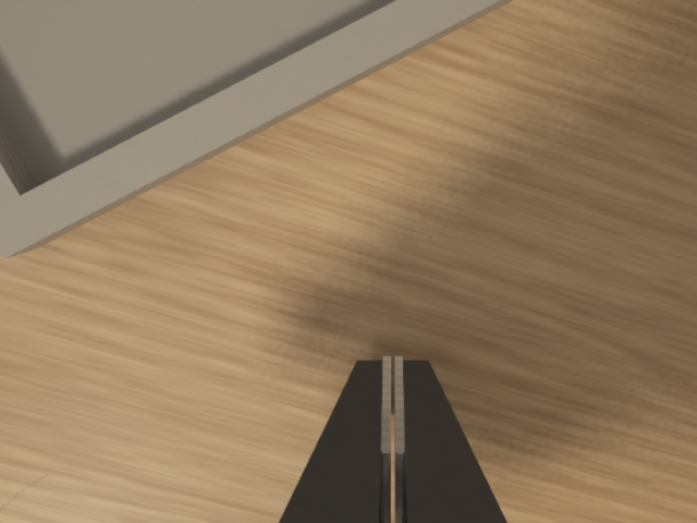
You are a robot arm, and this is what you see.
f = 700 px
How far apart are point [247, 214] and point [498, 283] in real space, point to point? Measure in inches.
2.0 inches.
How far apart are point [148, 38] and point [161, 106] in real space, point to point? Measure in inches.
0.5 inches.
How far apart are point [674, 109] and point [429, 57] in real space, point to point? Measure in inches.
1.9 inches.
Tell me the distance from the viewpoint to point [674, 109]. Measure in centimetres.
13.3 centimetres.
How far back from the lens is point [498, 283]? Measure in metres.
0.136 metres.
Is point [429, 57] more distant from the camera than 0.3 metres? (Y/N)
N.
